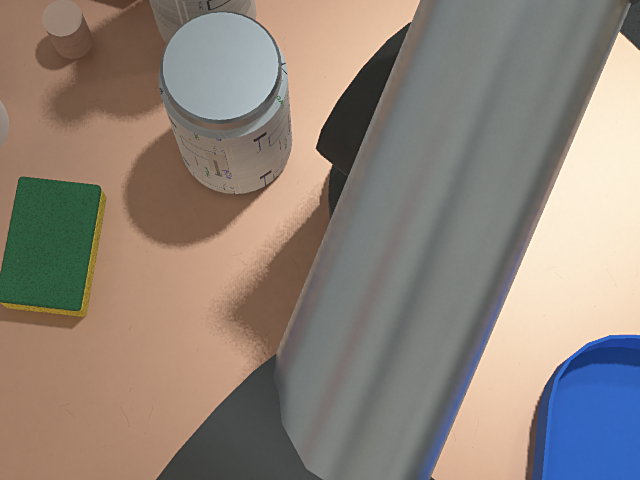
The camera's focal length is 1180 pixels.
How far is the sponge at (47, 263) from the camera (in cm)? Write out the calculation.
Actual size ~ 9.3 cm
Edges: (40, 311), (62, 181)
Size in the image = sqrt((62 - 40)**2 + (311 - 181)**2) = 132 px
Distance = focal length * actual size / size in the image = 1180 * 9.3 / 132 = 83.1 cm
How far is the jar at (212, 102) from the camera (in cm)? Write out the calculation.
Actual size ~ 7.7 cm
Edges: (165, 106), (288, 98)
Size in the image = sqrt((288 - 165)**2 + (106 - 98)**2) = 123 px
Distance = focal length * actual size / size in the image = 1180 * 7.7 / 123 = 73.9 cm
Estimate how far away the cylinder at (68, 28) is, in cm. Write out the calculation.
Actual size ~ 2.8 cm
Edges: (50, 37), (85, 20)
Size in the image = sqrt((85 - 50)**2 + (37 - 20)**2) = 39 px
Distance = focal length * actual size / size in the image = 1180 * 2.8 / 39 = 84.7 cm
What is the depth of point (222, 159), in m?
0.776
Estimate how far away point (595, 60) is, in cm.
47.1
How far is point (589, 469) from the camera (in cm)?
80.3
